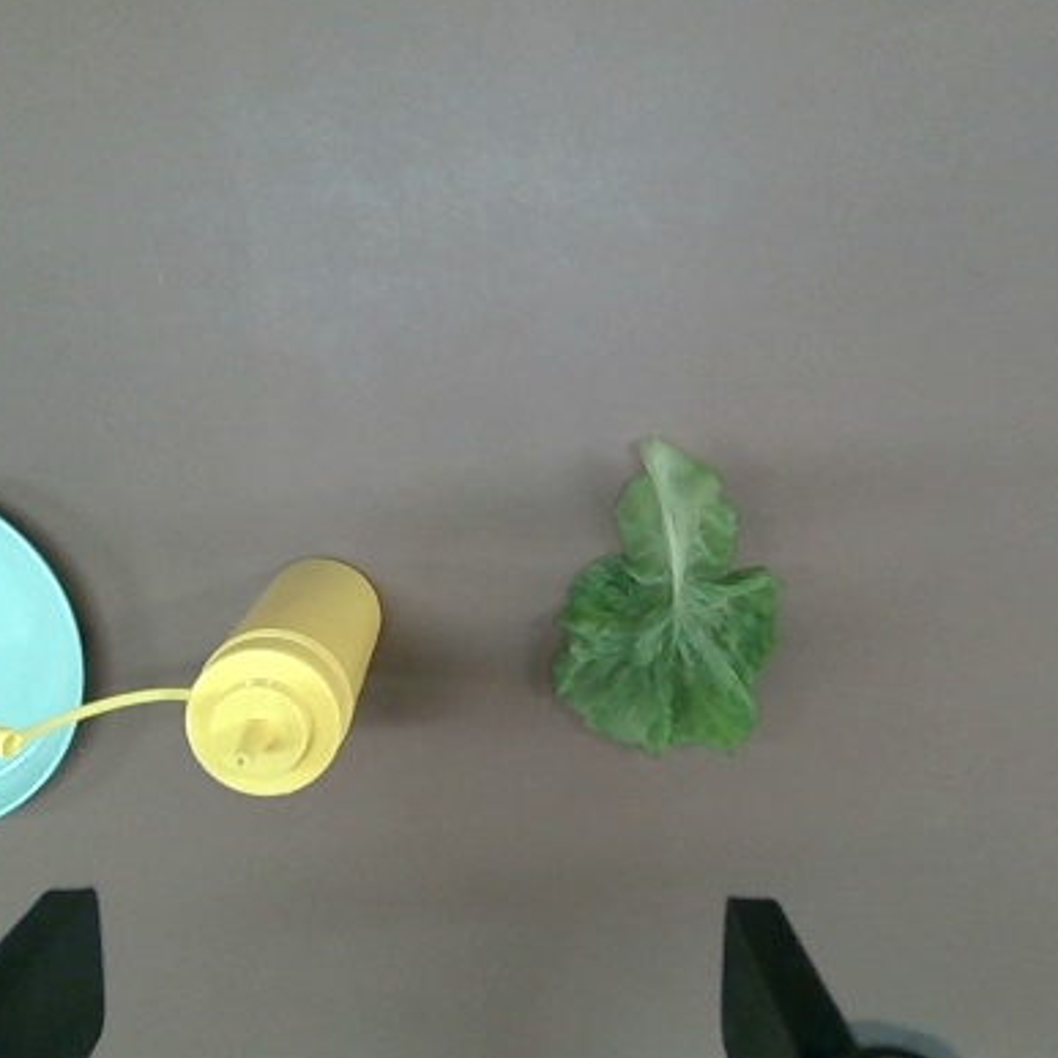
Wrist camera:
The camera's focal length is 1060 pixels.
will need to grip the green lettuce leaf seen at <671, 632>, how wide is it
10.7 cm.
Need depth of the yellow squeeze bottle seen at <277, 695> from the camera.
40.1 cm.
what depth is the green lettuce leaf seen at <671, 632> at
55.4 cm.
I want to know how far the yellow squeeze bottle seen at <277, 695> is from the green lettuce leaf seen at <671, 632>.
23.2 cm.
